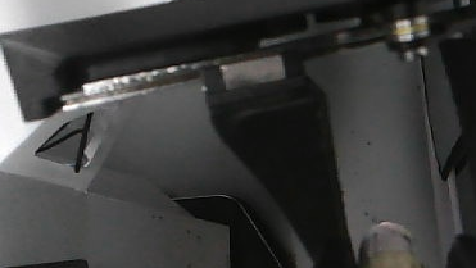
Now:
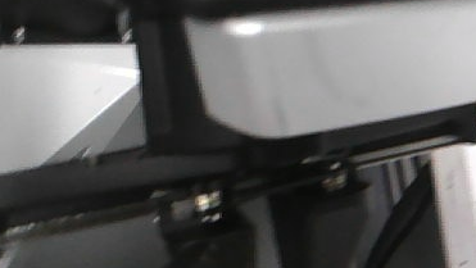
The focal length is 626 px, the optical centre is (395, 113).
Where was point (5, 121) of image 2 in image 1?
[81, 6]
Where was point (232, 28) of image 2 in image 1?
moved
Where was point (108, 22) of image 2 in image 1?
out of view
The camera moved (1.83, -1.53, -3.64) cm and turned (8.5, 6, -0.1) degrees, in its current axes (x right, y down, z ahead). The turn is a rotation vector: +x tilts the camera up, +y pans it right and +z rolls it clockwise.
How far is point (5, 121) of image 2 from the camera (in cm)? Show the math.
In image 1: (81, 6)
Lens distortion: too large to triangulate
Estimated depth ≈ 44.1 cm
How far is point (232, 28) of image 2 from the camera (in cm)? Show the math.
In image 1: it moved, so can't triangulate
Estimated depth ≈ 10.7 cm
